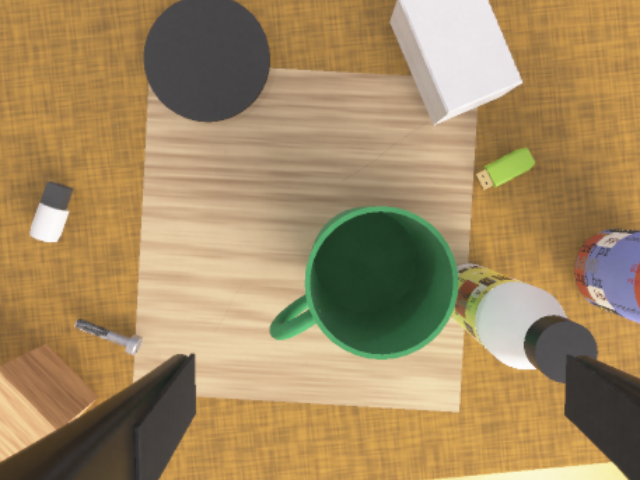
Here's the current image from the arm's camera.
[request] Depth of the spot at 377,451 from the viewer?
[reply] It's roughly 0.392 m from the lens.
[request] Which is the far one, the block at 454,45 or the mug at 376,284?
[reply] Farther: the mug
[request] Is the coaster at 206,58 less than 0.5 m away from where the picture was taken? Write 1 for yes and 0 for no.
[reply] 1
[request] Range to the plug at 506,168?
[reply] Its depth is about 0.365 m.
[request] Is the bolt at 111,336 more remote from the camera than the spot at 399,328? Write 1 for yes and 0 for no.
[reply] 1
